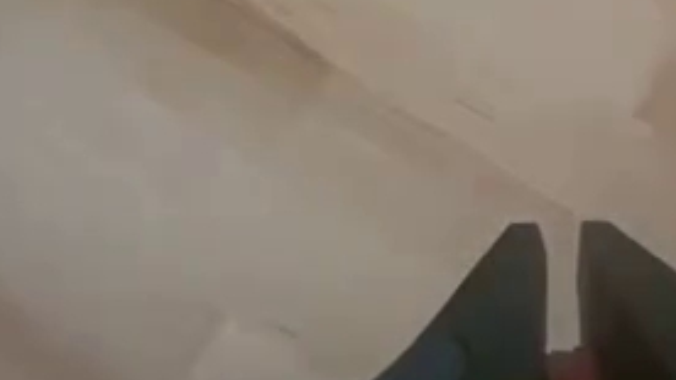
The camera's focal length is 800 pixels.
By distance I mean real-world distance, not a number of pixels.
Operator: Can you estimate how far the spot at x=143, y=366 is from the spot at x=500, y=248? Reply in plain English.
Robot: The Euclidean distance from the spot at x=500, y=248 to the spot at x=143, y=366 measures 0.205 m.
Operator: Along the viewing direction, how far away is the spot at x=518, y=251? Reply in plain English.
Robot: The depth of the spot at x=518, y=251 is 0.093 m.
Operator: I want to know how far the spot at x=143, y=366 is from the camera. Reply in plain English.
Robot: Measured from the camera, the spot at x=143, y=366 is 0.279 m away.
